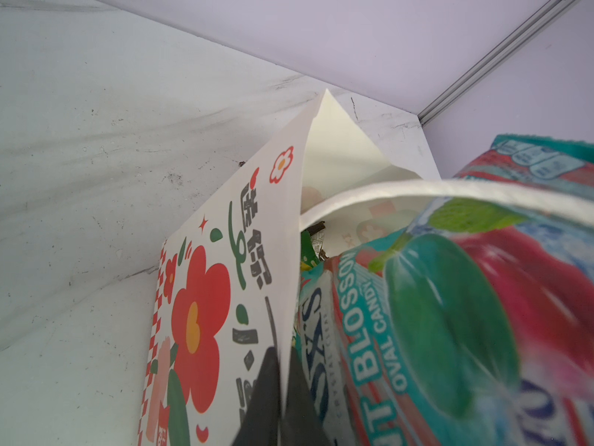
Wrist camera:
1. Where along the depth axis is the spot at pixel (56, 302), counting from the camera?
~25 centimetres
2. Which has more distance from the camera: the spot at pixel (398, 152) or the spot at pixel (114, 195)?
the spot at pixel (398, 152)
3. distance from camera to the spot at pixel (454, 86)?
~75 centimetres
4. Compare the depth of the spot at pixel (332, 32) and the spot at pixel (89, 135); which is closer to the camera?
the spot at pixel (89, 135)
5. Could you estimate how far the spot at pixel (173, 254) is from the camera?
~23 centimetres
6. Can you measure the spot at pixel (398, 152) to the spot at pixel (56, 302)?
~72 centimetres
